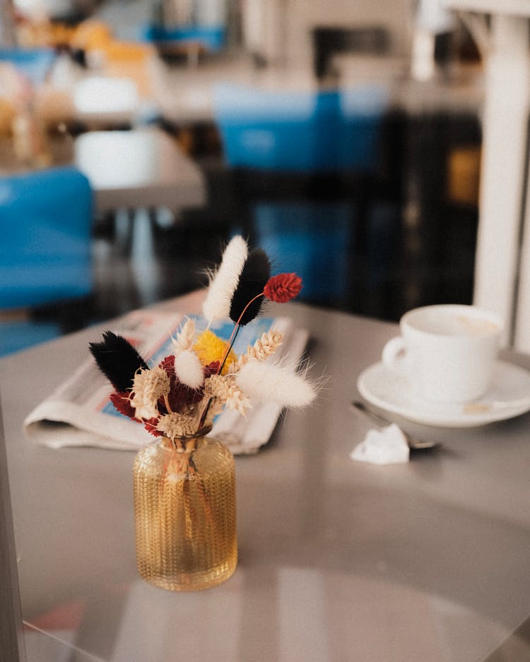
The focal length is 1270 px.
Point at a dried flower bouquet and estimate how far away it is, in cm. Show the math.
Location: (209, 357)
Opposite edges: (131, 416), (300, 285)
Span in pixels = sqrt((300 - 131)^2 + (416 - 285)^2) = 214 px
Physical span: about 15.1 cm
Depth = focal length * physical span / span in pixels = 1270 * 15.1 / 214 = 89.6 cm
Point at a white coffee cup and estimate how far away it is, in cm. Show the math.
Location: (446, 351)
Opposite edges: (382, 358), (498, 345)
Span in pixels = sqrt((498 - 382)^2 + (358 - 345)^2) = 117 px
Physical span: about 10.8 cm
Depth = focal length * physical span / span in pixels = 1270 * 10.8 / 117 = 117.2 cm
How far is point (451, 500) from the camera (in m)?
1.052
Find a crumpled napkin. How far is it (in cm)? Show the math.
Location: (382, 447)
Opposite edges: (350, 453), (406, 442)
Span in pixels = sqrt((406 - 350)^2 + (453 - 442)^2) = 57 px
Physical span: about 5.1 cm
Depth = focal length * physical span / span in pixels = 1270 * 5.1 / 57 = 113.6 cm
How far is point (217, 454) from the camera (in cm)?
94.5
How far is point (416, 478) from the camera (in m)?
1.086
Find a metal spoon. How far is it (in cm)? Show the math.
Location: (385, 422)
Opposite edges: (351, 403), (437, 447)
Span in pixels = sqrt((437 - 351)^2 + (447 - 403)^2) = 97 px
Physical span: about 8.7 cm
Depth = focal length * physical span / span in pixels = 1270 * 8.7 / 97 = 113.9 cm
